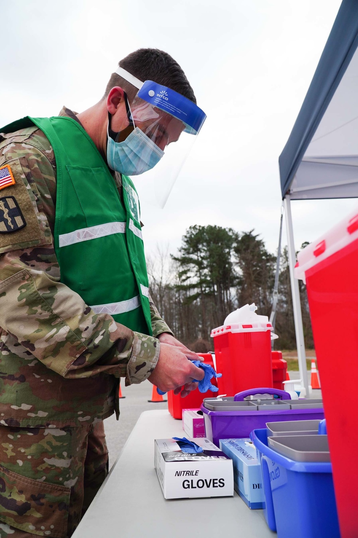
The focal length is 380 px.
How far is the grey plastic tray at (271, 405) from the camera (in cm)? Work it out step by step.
Edge pixels: (247, 402), (288, 402)
Physical size ≈ 14.0 cm
Size in the image = 288 - 247 = 41 px
Depth = focal length * physical size / size in the image = 380 * 14.0 / 41 = 129.8 cm
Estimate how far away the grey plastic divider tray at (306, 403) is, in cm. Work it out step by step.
Edge pixels: (290, 404), (322, 403)
Physical size ≈ 10.9 cm
Size in the image = sqrt((322 - 290)^2 + (404 - 403)^2) = 32 px
Depth = focal length * physical size / size in the image = 380 * 10.9 / 32 = 129.4 cm
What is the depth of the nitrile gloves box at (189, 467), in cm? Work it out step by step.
Edge pixels: (154, 468), (233, 468)
Physical size ≈ 19.7 cm
Size in the image = 233 - 154 = 79 px
Depth = focal length * physical size / size in the image = 380 * 19.7 / 79 = 94.8 cm
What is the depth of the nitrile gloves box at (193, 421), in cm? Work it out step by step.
Edge pixels: (194, 409), (194, 437)
Physical size ≈ 11.7 cm
Size in the image = 437 - 409 = 28 px
Depth = focal length * physical size / size in the image = 380 * 11.7 / 28 = 158.8 cm
